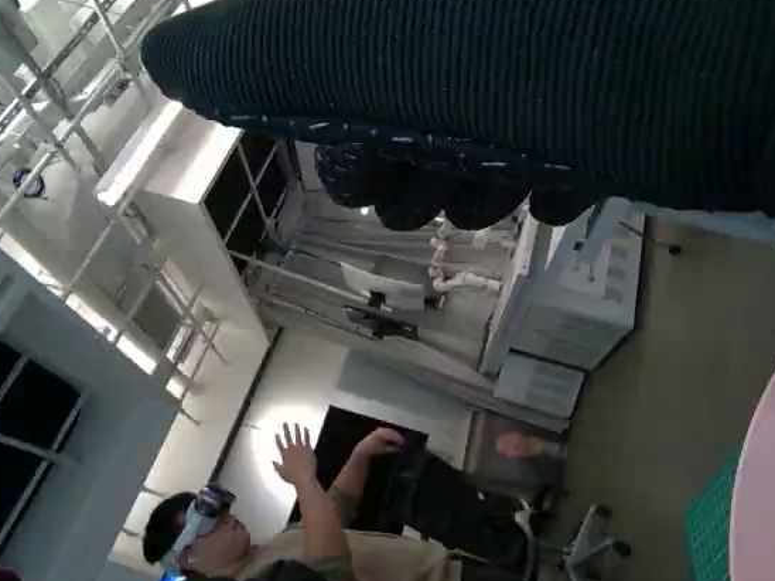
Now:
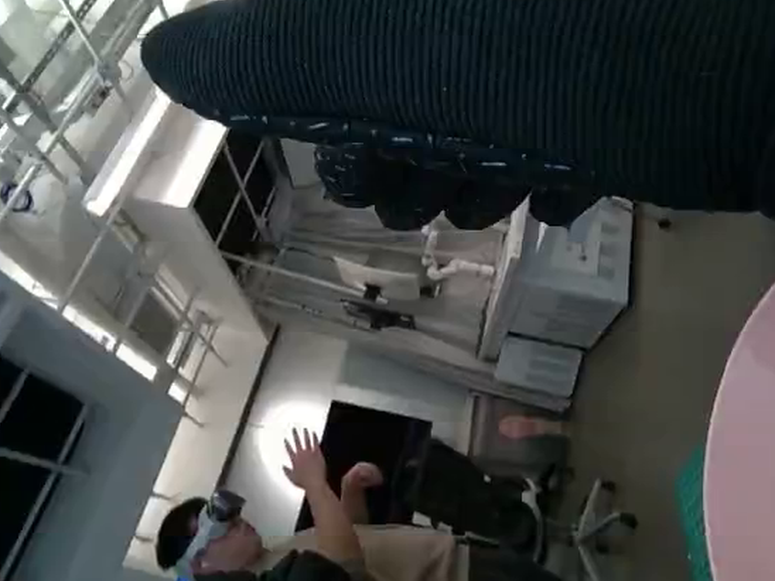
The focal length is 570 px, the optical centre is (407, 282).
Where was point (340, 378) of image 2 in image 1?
[338, 384]
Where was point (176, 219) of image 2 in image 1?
[185, 215]
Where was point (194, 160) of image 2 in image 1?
[208, 157]
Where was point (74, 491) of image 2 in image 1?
[64, 480]
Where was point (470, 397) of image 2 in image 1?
[468, 412]
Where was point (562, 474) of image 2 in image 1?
[556, 496]
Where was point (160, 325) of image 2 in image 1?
[162, 319]
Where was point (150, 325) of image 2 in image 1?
[152, 319]
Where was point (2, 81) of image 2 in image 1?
[23, 67]
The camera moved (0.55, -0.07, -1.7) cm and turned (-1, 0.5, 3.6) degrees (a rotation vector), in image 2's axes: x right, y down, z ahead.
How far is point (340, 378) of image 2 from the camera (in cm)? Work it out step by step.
Same point in image 1: (338, 384)
Lens distortion: small
Without the rotation = (338, 384) rotated by (1, -0.5, -3.6) degrees = (339, 378)
Disparity in x = 339 - 340 = -1 px, too small to triangulate
Estimated depth ≈ 480.7 cm
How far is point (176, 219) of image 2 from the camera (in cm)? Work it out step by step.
Same point in image 1: (185, 215)
Lens distortion: small
Without the rotation = (185, 215) rotated by (1, -0.5, -3.6) degrees = (175, 219)
Disparity in x = 175 - 176 = -1 px, too small to triangulate
Estimated depth ≈ 337.5 cm
